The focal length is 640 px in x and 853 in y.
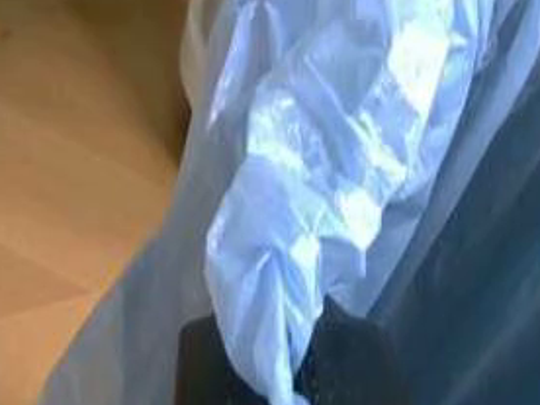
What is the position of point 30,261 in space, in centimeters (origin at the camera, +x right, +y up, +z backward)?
(-23.1, -4.2, -59.2)

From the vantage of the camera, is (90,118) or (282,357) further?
(90,118)

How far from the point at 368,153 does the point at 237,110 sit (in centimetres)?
2.8

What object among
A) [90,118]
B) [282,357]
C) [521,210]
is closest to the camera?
[282,357]

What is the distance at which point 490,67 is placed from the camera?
0.164 metres

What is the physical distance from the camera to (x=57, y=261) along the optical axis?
603mm

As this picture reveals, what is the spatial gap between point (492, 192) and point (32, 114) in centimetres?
62.0

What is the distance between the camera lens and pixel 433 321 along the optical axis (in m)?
0.220

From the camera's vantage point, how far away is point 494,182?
19.6cm

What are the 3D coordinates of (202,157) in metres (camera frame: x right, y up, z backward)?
(-0.014, 0.007, -0.132)

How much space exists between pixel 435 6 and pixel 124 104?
67.7 centimetres

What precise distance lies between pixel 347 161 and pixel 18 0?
0.816 metres

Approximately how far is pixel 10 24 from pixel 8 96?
113 mm

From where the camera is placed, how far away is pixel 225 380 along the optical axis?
0.104 meters

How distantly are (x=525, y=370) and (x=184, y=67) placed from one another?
543mm

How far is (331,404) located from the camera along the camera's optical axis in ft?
0.332

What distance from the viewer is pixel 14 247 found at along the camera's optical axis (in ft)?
1.955

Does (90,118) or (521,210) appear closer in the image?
(521,210)

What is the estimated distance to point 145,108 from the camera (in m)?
0.783

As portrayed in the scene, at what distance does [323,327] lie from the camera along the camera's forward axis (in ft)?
0.379

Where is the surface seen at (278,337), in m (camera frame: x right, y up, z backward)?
(0.001, -0.016, -0.100)

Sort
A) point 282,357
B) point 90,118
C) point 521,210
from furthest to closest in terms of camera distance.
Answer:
point 90,118 → point 521,210 → point 282,357
